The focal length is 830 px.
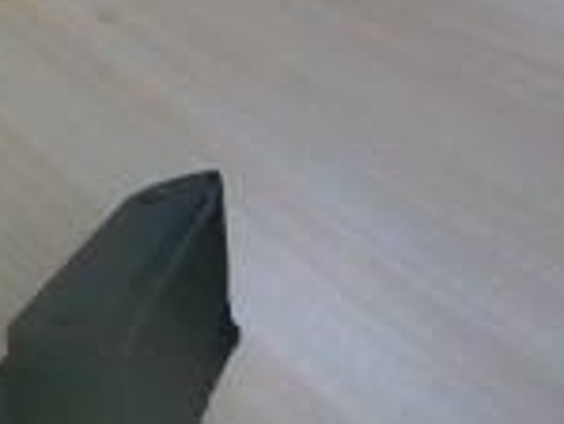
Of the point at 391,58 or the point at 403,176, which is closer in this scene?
the point at 403,176

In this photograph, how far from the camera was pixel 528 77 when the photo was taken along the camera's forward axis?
18.9cm

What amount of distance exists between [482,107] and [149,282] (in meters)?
0.127

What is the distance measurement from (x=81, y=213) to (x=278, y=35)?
0.070m

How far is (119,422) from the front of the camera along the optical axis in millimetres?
70

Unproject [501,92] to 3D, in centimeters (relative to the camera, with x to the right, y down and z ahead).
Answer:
(5.2, -2.8, 18.8)

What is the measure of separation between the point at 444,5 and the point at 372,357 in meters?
0.103

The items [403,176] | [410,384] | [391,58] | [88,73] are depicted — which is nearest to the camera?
[410,384]

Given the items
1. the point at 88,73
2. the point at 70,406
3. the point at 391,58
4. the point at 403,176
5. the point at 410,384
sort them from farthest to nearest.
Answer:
1. the point at 88,73
2. the point at 391,58
3. the point at 403,176
4. the point at 410,384
5. the point at 70,406

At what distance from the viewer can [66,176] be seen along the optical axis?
21.7 centimetres

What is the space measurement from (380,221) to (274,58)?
2.56 inches

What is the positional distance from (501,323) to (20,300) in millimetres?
107

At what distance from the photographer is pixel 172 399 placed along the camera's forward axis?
8.1cm

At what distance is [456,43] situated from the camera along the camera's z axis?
0.203 m

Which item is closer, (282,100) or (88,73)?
(282,100)

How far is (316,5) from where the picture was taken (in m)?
0.229

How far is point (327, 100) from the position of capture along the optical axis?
20.5cm

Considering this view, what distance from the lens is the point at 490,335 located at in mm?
153

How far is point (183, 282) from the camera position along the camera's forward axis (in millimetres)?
84

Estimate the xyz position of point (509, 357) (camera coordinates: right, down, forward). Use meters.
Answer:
(0.042, 0.027, 0.149)

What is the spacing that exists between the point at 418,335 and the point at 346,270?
23 mm

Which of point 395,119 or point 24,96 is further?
point 24,96

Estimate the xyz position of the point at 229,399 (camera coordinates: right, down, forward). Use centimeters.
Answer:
(-0.9, 3.6, 16.3)
